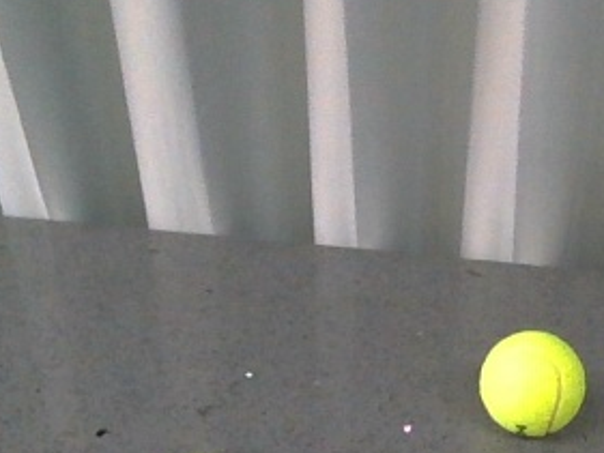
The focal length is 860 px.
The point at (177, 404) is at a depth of 574 millimetres.
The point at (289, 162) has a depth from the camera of 769 millimetres.
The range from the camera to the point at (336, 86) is 708 millimetres.
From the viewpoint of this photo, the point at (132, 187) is 839 millimetres away.
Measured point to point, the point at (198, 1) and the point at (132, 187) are 202 millimetres apart.
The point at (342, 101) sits 712 millimetres from the camera.
